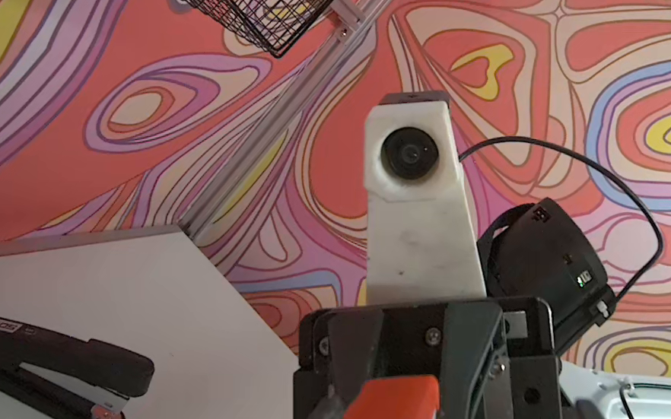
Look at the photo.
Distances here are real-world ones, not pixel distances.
need distance the spot at <89, 386> to the spot at <282, 274>
Answer: 407 mm.
distance from camera to the spot at <196, 106>?
Answer: 790 mm.
How much more distant than the spot at <422, 379> is the spot at <282, 274>?
Answer: 837 mm.
